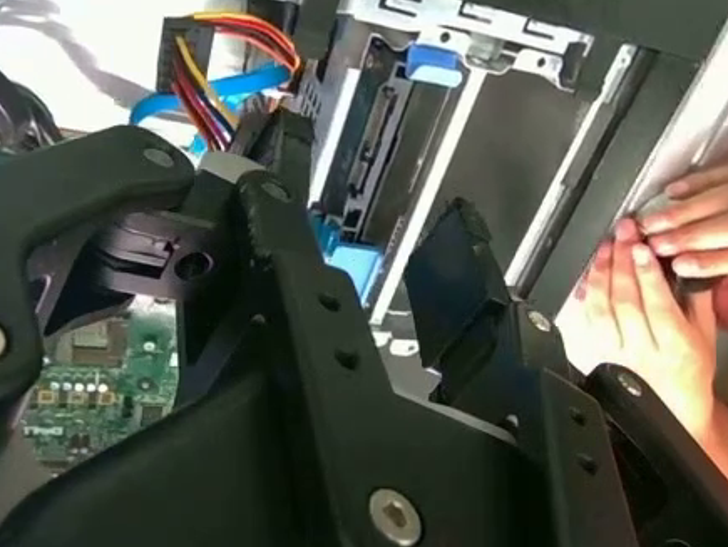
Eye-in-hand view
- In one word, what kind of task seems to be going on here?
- Disassembly
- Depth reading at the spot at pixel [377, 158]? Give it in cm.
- 22.4 cm
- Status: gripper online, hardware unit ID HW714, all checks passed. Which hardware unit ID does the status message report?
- The reported hardware unit ID is HW714.
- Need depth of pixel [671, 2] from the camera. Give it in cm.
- 19.6 cm
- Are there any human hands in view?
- Yes, on the right side.
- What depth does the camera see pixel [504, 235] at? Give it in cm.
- 29.1 cm
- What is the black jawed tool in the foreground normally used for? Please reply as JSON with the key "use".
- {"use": "gripping and moving objects"}
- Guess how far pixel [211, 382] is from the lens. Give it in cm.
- 9.9 cm
